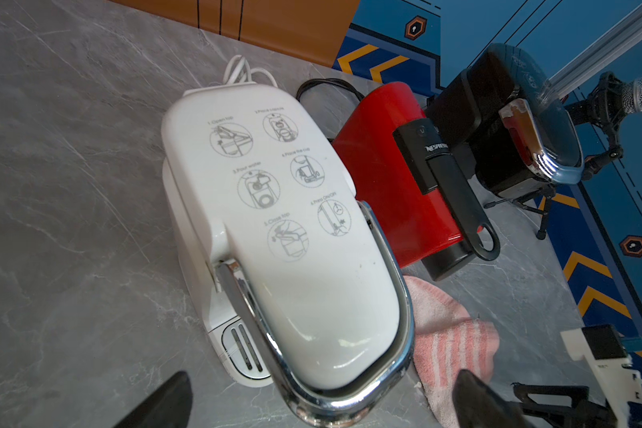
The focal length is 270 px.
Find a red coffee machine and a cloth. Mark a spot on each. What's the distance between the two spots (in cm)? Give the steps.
Red coffee machine: pixel (409, 179), depth ≈ 27.6 cm
Cloth: pixel (457, 341), depth ≈ 39.6 cm
Offset in the image plane ≈ 22.9 cm
Depth offset = 39.6 − 27.6 = 12.0 cm
Straight-line distance = √(offset in the image plane² + depth offset²) = √(22.9² + 12.0²) = 25.9 cm
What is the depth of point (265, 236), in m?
0.141
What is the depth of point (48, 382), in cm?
25.6
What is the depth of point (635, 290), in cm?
57.4
